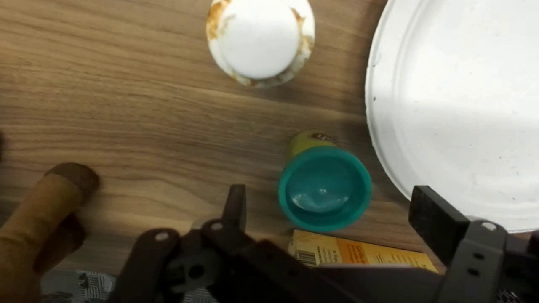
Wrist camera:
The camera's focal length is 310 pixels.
For the teal lid seen at (x=324, y=186), the width is 0.05 m.
The yellow box seen at (x=317, y=248) lies at a distance from the teal lid seen at (x=324, y=186) of about 0.07 m.
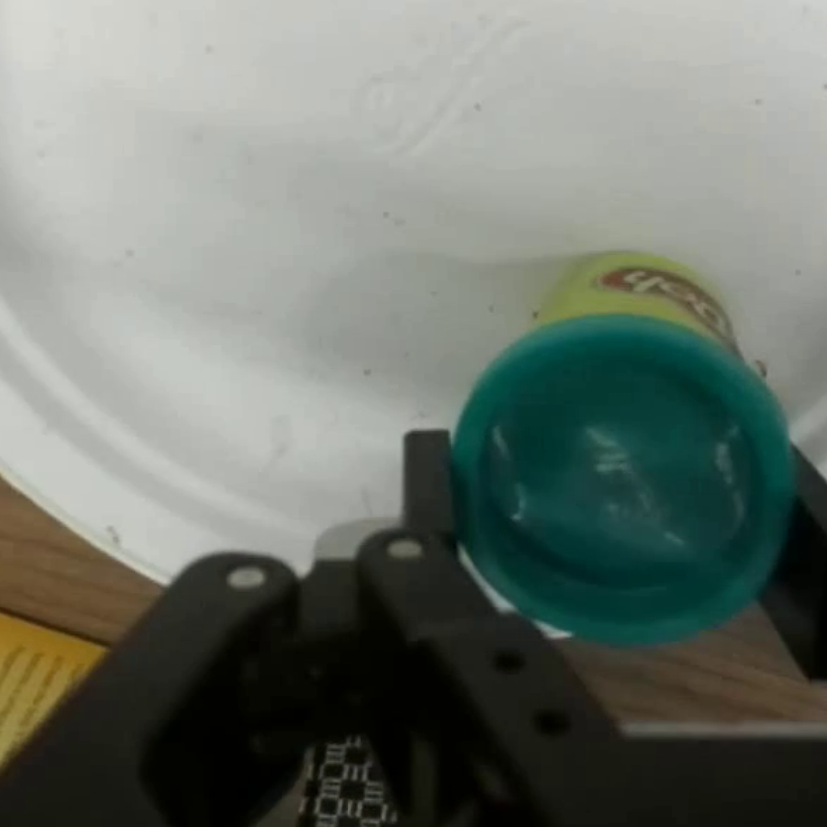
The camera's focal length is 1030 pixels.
The white plate seen at (x=233, y=96) lies at a distance from the teal lid seen at (x=622, y=451) of about 0.09 m.
